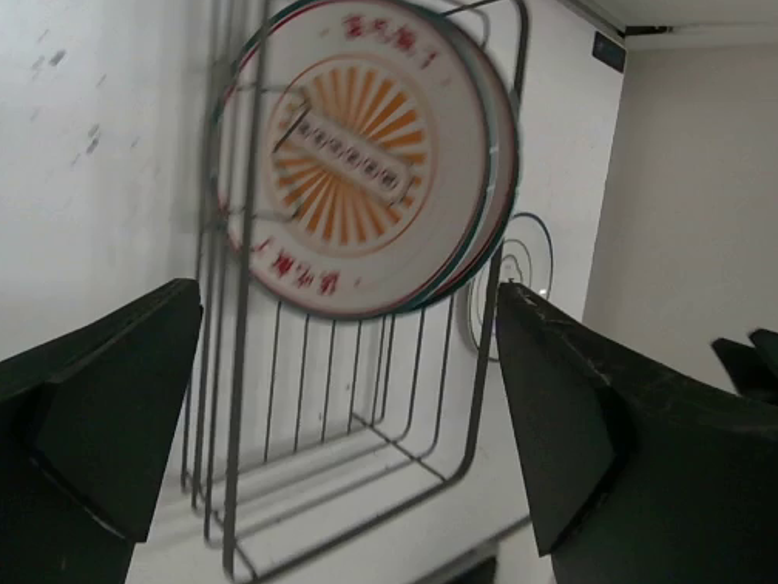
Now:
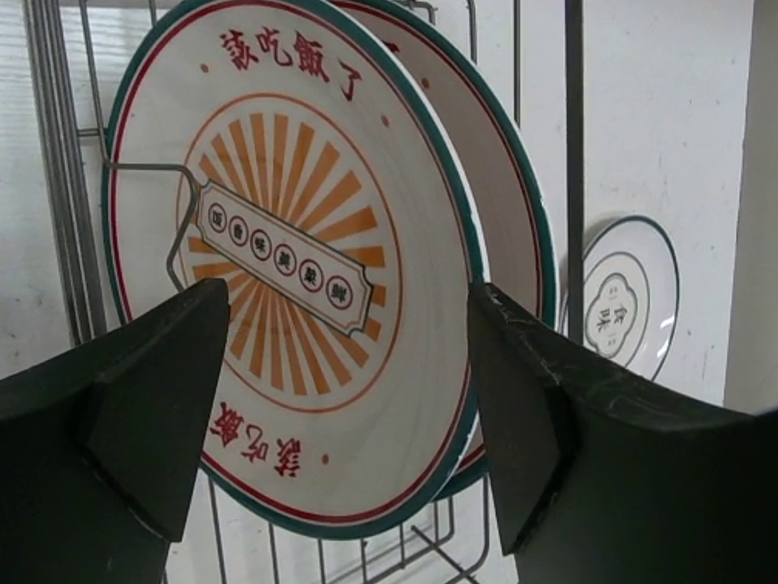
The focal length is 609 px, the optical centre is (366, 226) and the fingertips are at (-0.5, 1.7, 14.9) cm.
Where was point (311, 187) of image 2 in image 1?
[382, 115]
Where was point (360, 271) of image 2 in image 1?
[406, 167]
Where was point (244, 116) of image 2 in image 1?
[344, 67]
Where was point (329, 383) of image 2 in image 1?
[367, 236]
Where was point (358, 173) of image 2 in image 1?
[418, 111]
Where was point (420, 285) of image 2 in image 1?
[446, 176]
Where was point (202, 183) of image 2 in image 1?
[300, 104]
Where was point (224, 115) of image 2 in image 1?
[329, 63]
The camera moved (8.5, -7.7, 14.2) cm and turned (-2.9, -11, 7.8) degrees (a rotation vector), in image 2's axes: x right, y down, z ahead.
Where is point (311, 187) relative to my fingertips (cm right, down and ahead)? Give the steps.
Match in image 1: (382, 115)
Lens distortion: small
Corrected for the turn = (382, 115) rotated by (2.9, 11, -7.8) degrees = (483, 71)
Parallax in x = 483 - 311 = 172 px
Pixels from centre = 483 - 366 = 117 px
Depth = (focal length * move right - pixels from centre * move ahead) / parallax = (609 * 8.5 - 117 * 14.2) / 172 = (5176.5 - 1661.4) / 172 = 3515.1 / 172 = 20.4 cm
Right of the camera = (x - centre x) * depth / focal length = (311 - 366) * 20.4 / 609 = -1.8 cm
Down from the camera = (y - centre y) * depth / focal length = (187 - 226) * 20.4 / 609 = -1.3 cm
From the fingertips = (right, down, depth) - fingertips = (-1.8, -1.3, 20.4) - (-0.5, 1.7, 14.9) = (-1.3, -3.0, 5.5) cm
Between the fingers? no
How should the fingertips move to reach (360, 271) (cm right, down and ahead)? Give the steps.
Match in image 1: (406, 167)
Lens distortion: small
Corrected for the turn = (406, 167) rotated by (2.9, 11, -7.8) degrees = (516, 120)
Parallax in x = 516 - 360 = 156 px
Pixels from centre = 516 - 366 = 150 px
Depth = (focal length * move right - pixels from centre * move ahead) / parallax = (609 * 8.5 - 150 * 14.2) / 156 = (5176.5 - 2130) / 156 = 3046.5 / 156 = 19.5 cm
Right of the camera = (x - centre x) * depth / focal length = (360 - 366) * 19.5 / 609 = -0.2 cm
Down from the camera = (y - centre y) * depth / focal length = (271 - 226) * 19.5 / 609 = 1.4 cm
From the fingertips = (right, down, depth) - fingertips = (-0.2, 1.4, 19.5) - (-0.5, 1.7, 14.9) = (0.3, -0.3, 4.6) cm
Between the fingers? no
